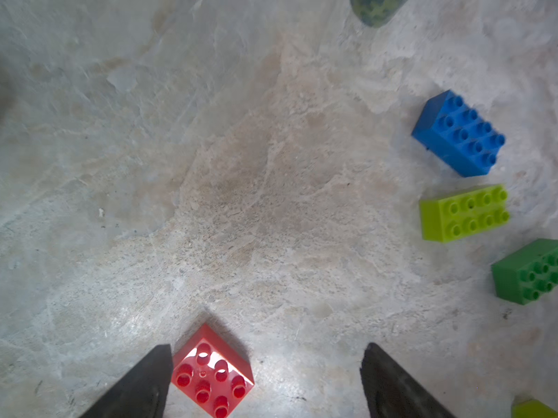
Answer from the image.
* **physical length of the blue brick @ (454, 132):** 3 inches
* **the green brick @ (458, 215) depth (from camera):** 7 inches
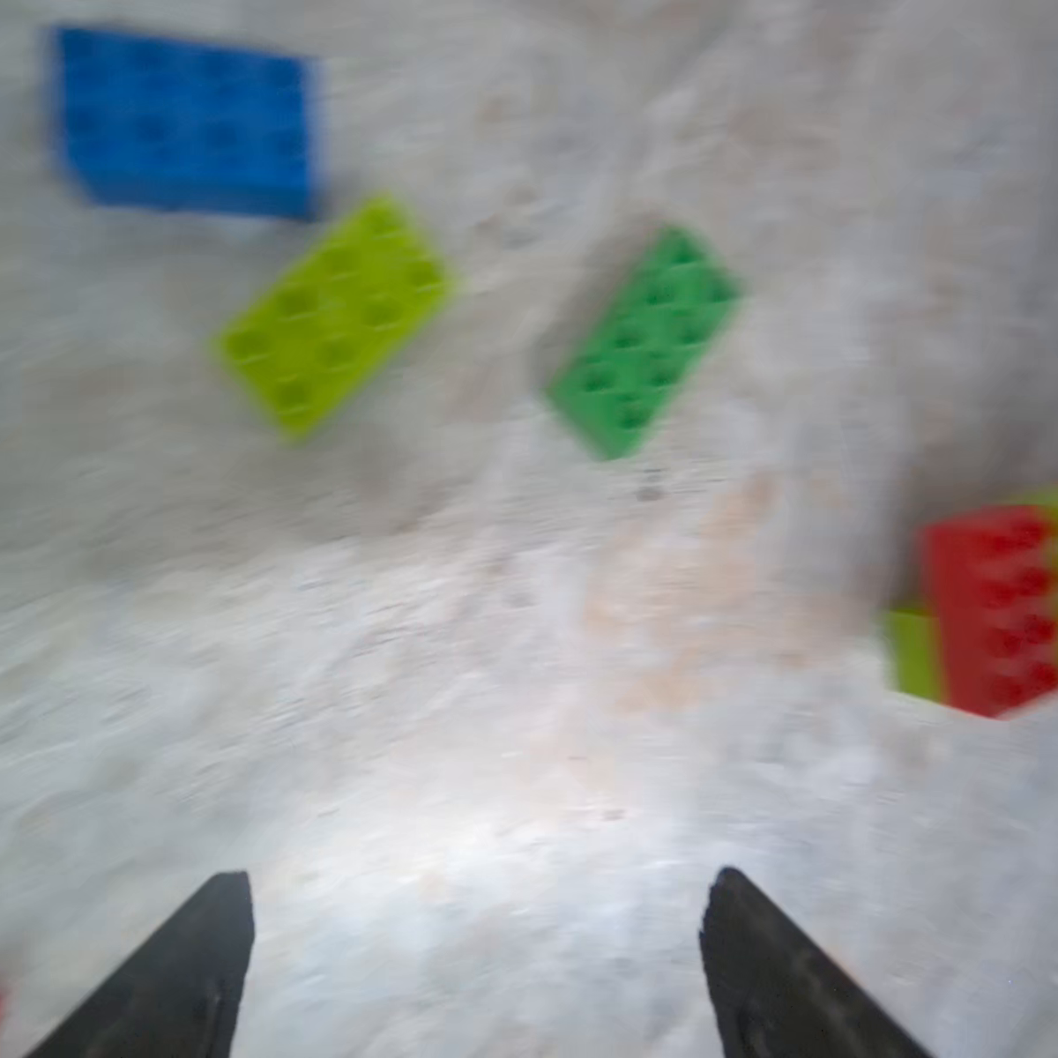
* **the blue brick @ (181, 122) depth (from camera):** 6 inches
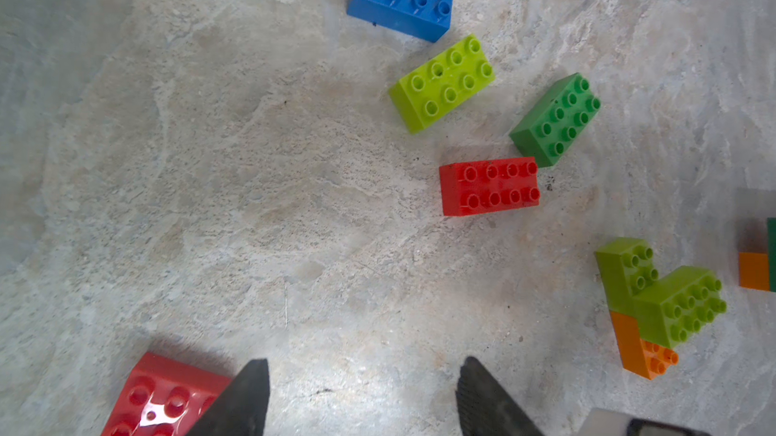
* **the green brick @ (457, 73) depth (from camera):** 8 inches
